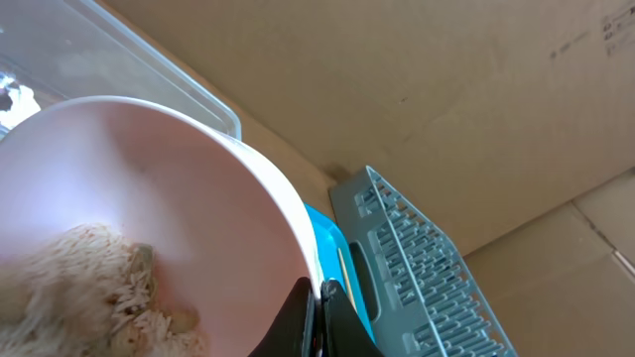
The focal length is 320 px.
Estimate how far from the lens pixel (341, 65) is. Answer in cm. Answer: Close to 61.2 centimetres.
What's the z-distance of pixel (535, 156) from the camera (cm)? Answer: Looks like 88.2 centimetres.
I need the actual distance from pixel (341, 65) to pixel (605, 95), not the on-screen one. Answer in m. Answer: Approximately 0.676 metres.
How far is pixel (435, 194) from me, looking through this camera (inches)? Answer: Roughly 36.1 inches from the viewpoint.
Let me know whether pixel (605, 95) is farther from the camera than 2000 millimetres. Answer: nope
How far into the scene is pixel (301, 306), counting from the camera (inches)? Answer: Depth: 2.9 inches.
